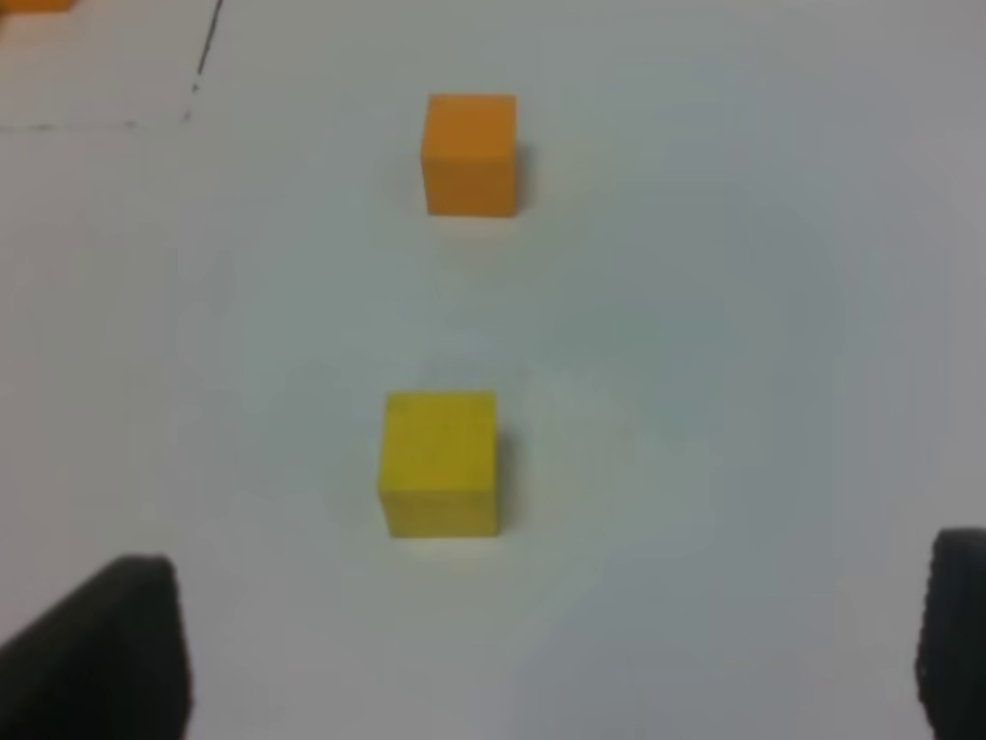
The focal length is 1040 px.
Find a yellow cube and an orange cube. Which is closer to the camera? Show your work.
Yellow cube: at (434, 484), depth ~ 34.7 cm
Orange cube: at (469, 137), depth ~ 43.8 cm
Compare the depths: 34.7 < 43.8
Closer to the camera: yellow cube
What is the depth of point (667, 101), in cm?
52.0
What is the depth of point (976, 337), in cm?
43.5
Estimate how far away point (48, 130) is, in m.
0.493
